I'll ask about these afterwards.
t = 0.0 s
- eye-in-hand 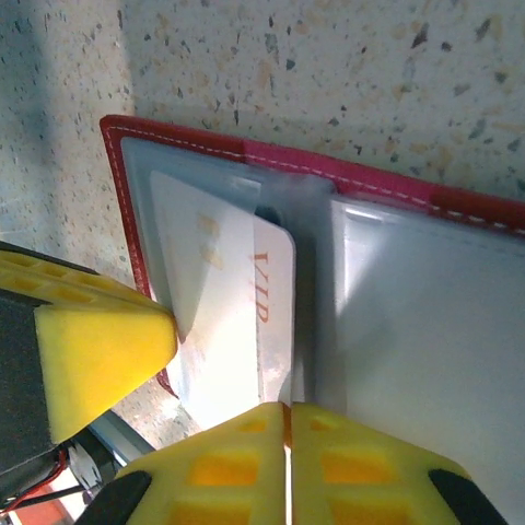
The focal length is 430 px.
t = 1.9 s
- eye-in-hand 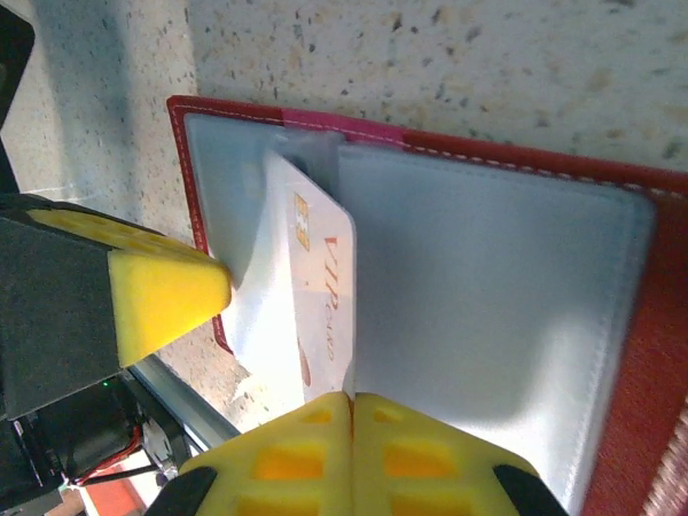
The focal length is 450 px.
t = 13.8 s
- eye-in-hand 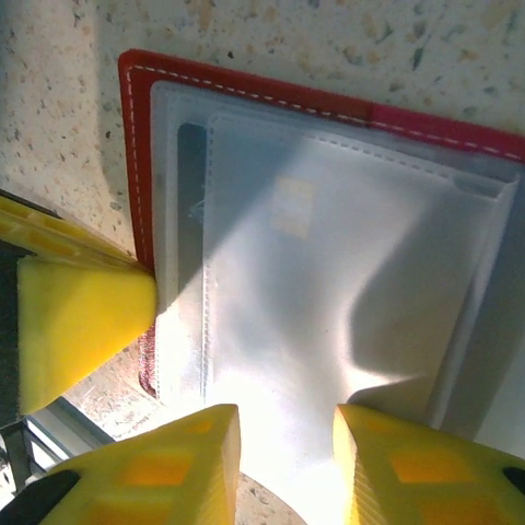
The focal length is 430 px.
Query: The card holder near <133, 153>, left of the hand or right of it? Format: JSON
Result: {"result": "left"}
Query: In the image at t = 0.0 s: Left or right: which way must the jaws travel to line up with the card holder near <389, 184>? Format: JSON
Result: {"result": "right"}
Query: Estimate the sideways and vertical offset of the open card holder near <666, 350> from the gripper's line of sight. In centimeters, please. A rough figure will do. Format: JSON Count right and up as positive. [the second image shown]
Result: {"right_cm": 5, "up_cm": 3}
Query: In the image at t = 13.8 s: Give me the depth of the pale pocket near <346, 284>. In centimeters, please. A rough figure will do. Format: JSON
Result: {"result_cm": 9}
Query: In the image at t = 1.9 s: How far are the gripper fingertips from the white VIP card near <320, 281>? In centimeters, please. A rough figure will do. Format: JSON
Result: {"result_cm": 3}
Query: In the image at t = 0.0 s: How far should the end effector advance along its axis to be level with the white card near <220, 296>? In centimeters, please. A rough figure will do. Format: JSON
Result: {"result_cm": 3}
